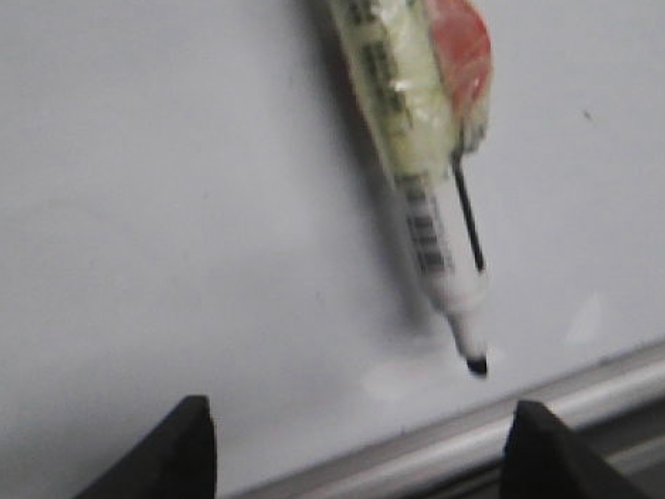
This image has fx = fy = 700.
What's the range from the camera to the surface at (566, 238), in m?
Answer: 0.176 m
Estimate depth: the surface at (496, 48). Measure in m.
Answer: 0.151 m
Find how much deeper the surface at (420, 359) is than the surface at (165, 496) in this image. Measure in m.
Answer: 0.092 m
How far away does the surface at (522, 82) sit from the point where this was shot, in m?
Answer: 0.155 m
Tell me how far it is between the surface at (420, 359) and the surface at (566, 238). Measure in m.
Answer: 0.048 m
